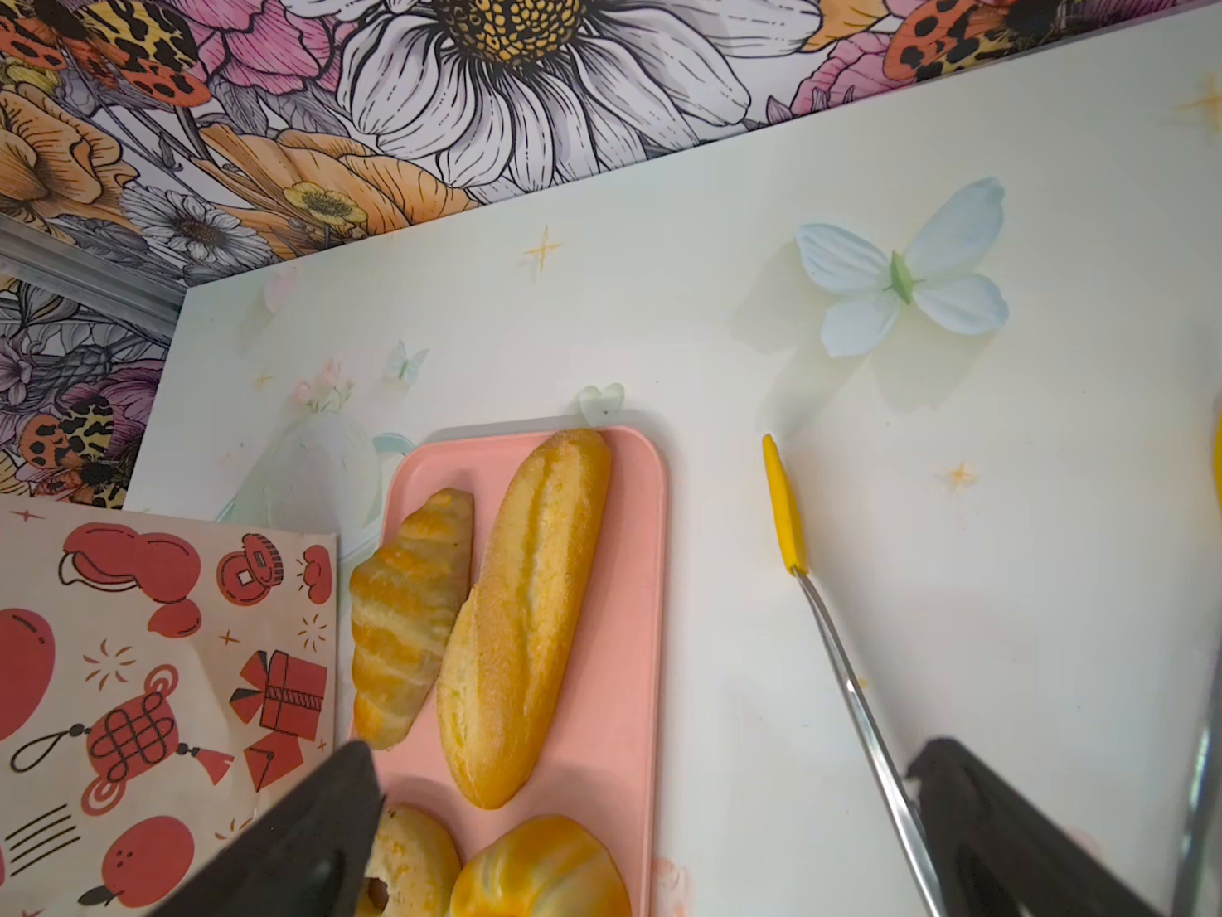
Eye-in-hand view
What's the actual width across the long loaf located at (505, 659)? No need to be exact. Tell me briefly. About 6 centimetres across.
